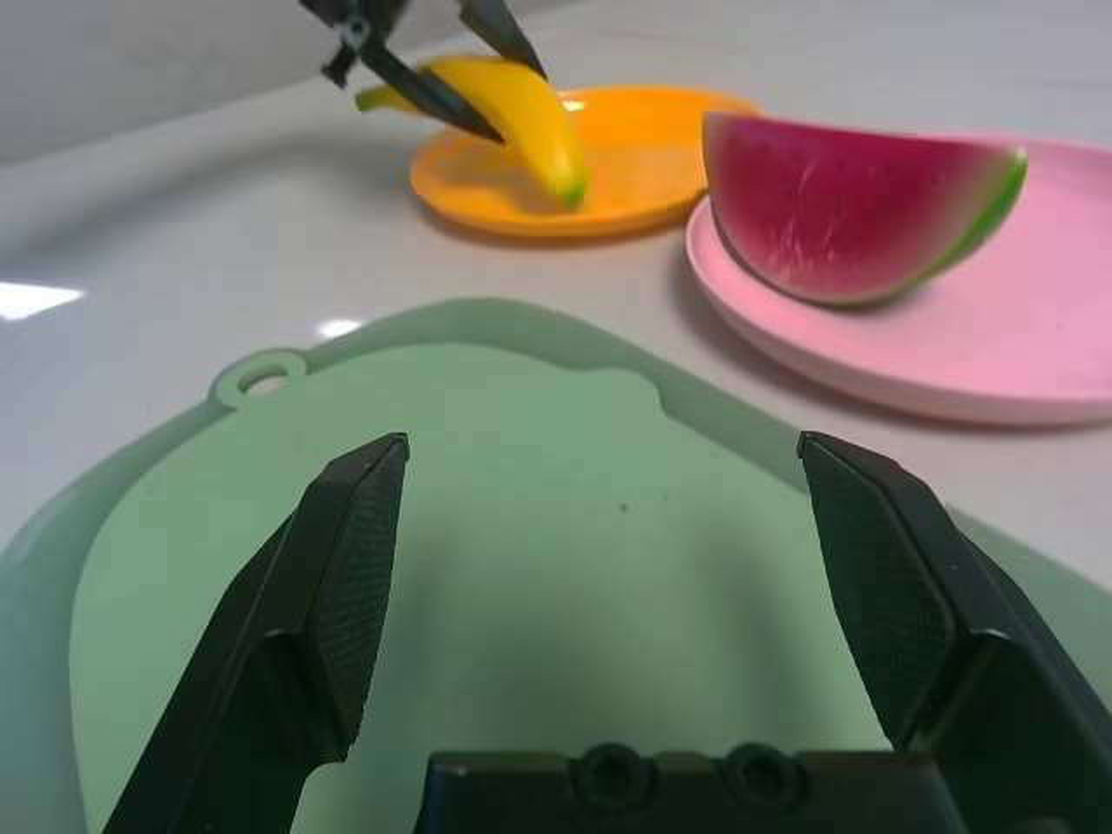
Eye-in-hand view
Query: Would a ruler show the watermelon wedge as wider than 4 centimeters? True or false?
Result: True.
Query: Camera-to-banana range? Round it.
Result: 33 centimeters.
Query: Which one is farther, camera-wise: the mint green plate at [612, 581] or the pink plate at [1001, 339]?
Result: The pink plate.
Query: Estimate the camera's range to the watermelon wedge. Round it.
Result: 23 centimeters.
